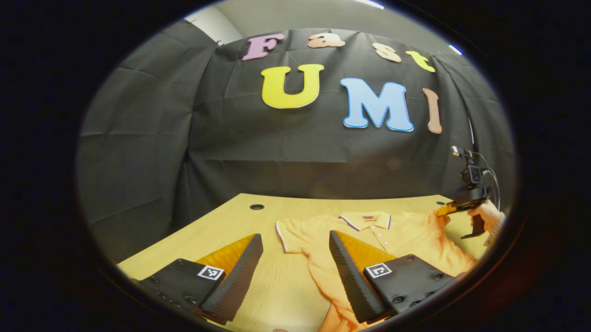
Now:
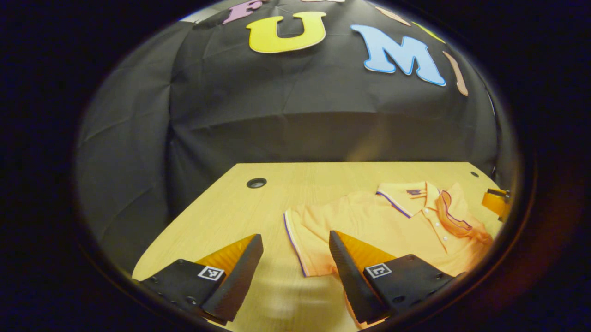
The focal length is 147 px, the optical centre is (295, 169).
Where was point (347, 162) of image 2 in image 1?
[324, 199]
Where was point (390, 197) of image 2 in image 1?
[347, 219]
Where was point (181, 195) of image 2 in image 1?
[184, 211]
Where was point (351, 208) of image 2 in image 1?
[318, 225]
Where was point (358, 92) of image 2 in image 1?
[335, 147]
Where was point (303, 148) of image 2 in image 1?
[291, 186]
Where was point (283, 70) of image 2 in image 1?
[284, 127]
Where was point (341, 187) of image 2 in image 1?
[315, 213]
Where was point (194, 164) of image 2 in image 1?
[202, 187]
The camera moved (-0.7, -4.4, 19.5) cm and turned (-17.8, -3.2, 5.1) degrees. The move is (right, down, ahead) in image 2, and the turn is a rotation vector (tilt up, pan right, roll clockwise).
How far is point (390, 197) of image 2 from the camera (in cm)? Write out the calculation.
Match in image 1: (347, 219)
Lens distortion: too large to triangulate
Depth by eye ≈ 29.1 cm
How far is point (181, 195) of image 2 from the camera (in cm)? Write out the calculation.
Match in image 1: (184, 211)
Lens distortion: too large to triangulate
Depth by eye ≈ 73.2 cm
